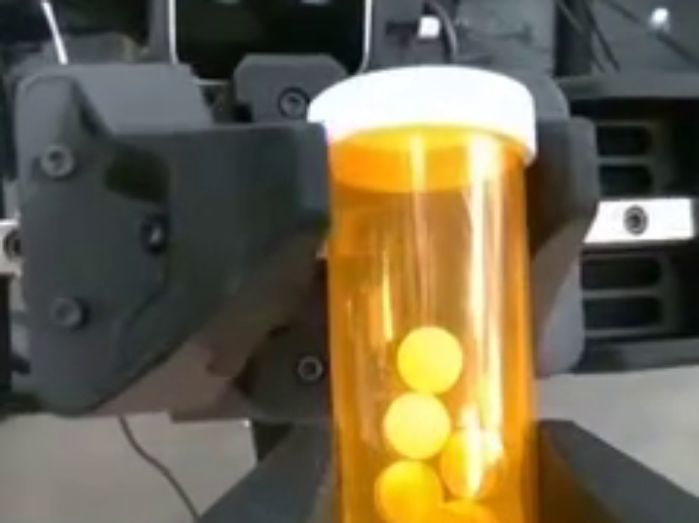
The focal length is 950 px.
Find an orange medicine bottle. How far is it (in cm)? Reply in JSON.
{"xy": [428, 124], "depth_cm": 10.6}
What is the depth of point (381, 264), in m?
0.104
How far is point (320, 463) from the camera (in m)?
0.092
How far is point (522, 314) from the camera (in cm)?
10.5
